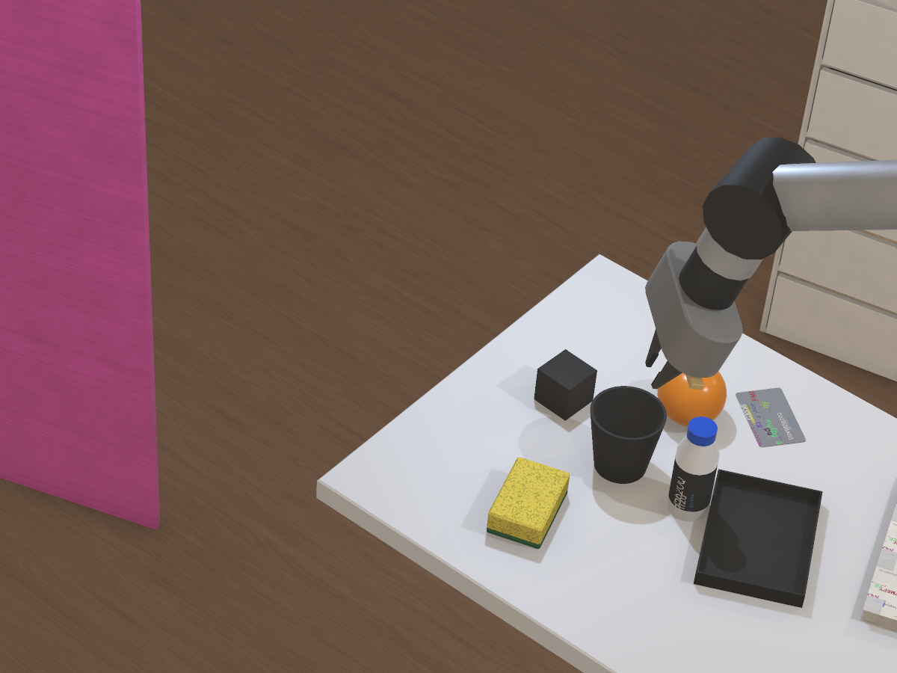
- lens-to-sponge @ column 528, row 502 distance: 234 cm.
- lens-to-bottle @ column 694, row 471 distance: 233 cm.
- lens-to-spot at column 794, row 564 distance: 234 cm.
